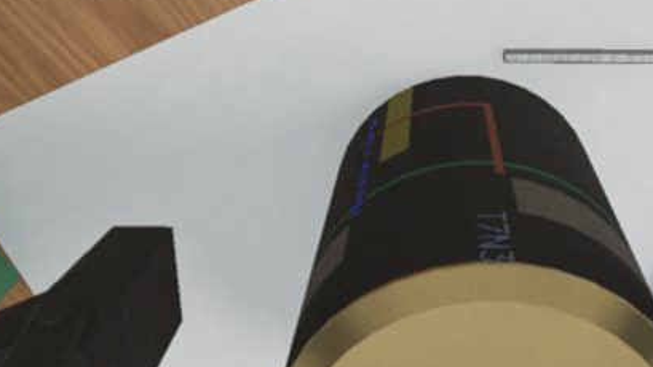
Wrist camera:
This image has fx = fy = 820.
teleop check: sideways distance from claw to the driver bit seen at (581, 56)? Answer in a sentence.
Measured left/right from the fingertips, the driver bit seen at (581, 56) sits 3.8 cm right.
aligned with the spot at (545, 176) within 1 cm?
No.
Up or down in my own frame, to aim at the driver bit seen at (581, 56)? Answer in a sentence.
The gripper, to aim squarely at the driver bit seen at (581, 56), must move in the image up.
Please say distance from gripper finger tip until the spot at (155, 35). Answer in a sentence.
The spot at (155, 35) sits 12.5 cm from the gripper's fingertips.
